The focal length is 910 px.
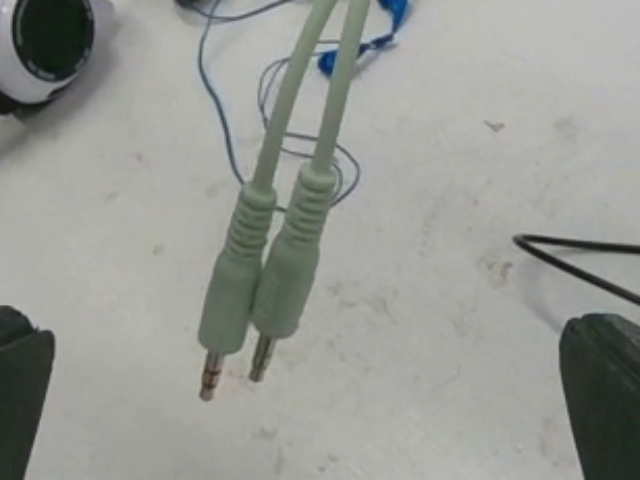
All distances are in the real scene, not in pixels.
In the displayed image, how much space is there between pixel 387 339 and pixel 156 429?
0.119m

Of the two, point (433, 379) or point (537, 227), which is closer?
point (433, 379)

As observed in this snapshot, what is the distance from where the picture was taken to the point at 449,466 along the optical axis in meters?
0.391

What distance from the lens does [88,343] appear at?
0.479 meters

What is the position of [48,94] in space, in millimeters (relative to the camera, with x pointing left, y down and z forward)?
(176, -95, 585)

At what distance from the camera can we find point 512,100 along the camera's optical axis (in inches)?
19.91

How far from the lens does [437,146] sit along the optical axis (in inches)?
19.68

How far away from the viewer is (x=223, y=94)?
57.0 centimetres

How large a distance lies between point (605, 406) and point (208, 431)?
0.320 m

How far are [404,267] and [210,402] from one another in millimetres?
117

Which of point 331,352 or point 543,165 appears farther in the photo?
point 543,165

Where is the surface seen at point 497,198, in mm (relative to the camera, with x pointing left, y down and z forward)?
(-92, -22, 469)

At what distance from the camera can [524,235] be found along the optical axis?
0.447 m

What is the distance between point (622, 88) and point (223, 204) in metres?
0.230

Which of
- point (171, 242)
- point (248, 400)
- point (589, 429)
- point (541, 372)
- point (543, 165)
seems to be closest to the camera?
point (589, 429)

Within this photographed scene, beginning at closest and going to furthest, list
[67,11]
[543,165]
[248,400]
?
1. [248,400]
2. [543,165]
3. [67,11]

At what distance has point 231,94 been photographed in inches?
22.37

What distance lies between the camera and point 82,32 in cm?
58.0

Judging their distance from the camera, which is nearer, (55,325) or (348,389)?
(348,389)

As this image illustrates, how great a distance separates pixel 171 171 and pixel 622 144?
10.11 inches

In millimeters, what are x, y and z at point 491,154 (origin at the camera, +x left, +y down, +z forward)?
(-92, -46, 486)

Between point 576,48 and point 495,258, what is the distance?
5.91 inches

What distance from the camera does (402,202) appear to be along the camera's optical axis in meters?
0.482
